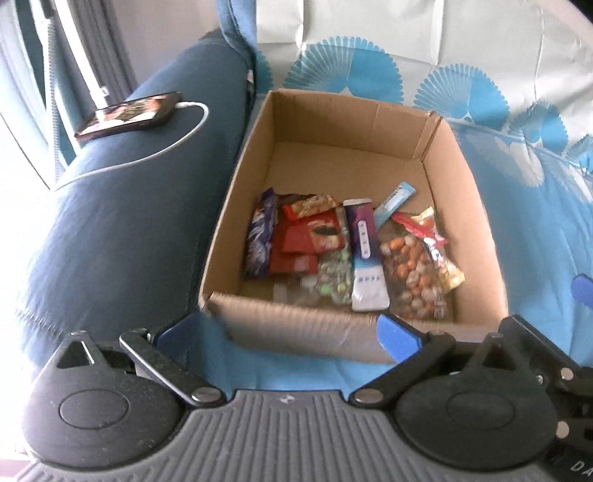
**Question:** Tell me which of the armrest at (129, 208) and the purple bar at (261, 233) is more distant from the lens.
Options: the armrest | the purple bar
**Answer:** the purple bar

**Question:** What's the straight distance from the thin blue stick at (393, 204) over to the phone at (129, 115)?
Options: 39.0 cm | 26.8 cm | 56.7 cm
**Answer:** 39.0 cm

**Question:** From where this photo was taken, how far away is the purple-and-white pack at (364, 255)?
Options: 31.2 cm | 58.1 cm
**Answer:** 31.2 cm

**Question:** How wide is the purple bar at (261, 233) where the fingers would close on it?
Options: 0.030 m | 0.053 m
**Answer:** 0.030 m

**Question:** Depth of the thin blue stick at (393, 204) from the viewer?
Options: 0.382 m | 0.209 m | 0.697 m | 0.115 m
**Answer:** 0.382 m

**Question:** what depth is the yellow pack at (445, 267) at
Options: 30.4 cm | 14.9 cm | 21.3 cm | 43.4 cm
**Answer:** 30.4 cm

